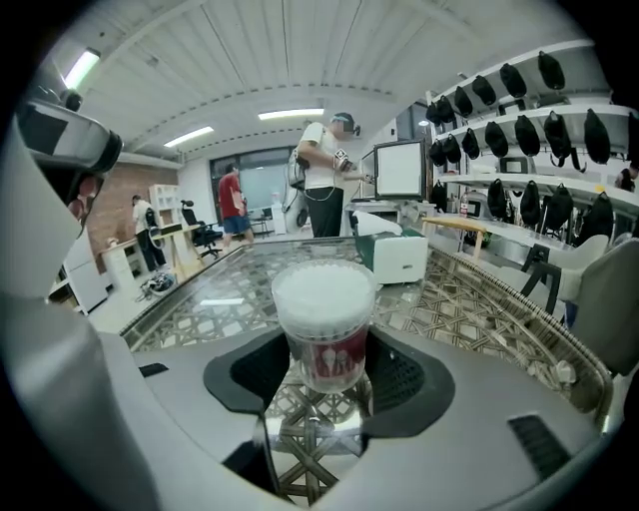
> Give the depth of the point at 331,213 relative to the camera. (in centimetres) Roughly is fine. Leave out the unit.
109
> Quick one: the point at 247,267 or the point at 280,170, which is farther out from the camera?
point at 280,170
> Between the box @ 399,255 and the point at 263,285, which is further from where the shot was taken?
point at 263,285
> Which of these is closer to the viewer: the point at 212,257 or the point at 400,195?
point at 400,195
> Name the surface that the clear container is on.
It is on a glossy table with a woven lattice pattern.
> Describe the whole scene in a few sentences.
A gripper is around a clear plastic container with a white top, on a table with a woven-look lattice pattern, and a green and white tissue box sits behind it. Several people stand in the bright room beyond, one of them wearing a cap and holding a device. Shelves on the right hold rows of black bags or pouches.
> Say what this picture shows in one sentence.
A wide-angle view shows a gripper at a clear container on a patterned table, with people and shelves of black items in the room behind.
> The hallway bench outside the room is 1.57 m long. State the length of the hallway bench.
1.57 m
